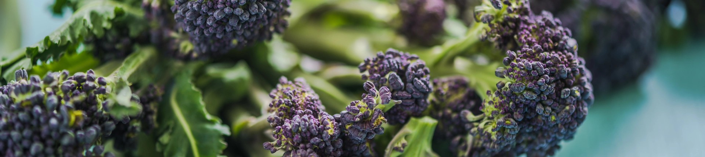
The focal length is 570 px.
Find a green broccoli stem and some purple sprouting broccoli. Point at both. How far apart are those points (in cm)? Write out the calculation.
Green broccoli stem: at (457, 46), depth ≈ 25.1 cm
Purple sprouting broccoli: at (400, 82), depth ≈ 21.5 cm
Difference in the image plane ≈ 3.2 cm
Depth difference = 25.1 − 21.5 = 3.6 cm
Total distance = √(difference in the image plane² + depth difference²) = √(3.2² + 3.6²) = 4.8 cm
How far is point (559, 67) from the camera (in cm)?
21.1
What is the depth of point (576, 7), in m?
0.331
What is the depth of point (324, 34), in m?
0.318
